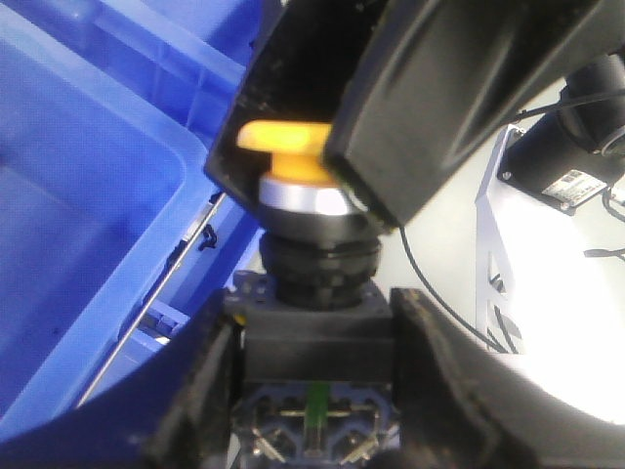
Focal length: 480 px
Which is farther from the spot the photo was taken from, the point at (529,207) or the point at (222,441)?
The farther one is the point at (529,207).
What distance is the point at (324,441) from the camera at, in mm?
108mm or so.
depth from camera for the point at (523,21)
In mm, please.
Depth: 96mm.
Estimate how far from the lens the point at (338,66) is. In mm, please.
About 122mm.
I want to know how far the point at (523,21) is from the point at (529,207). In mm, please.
Best guess: 449mm.
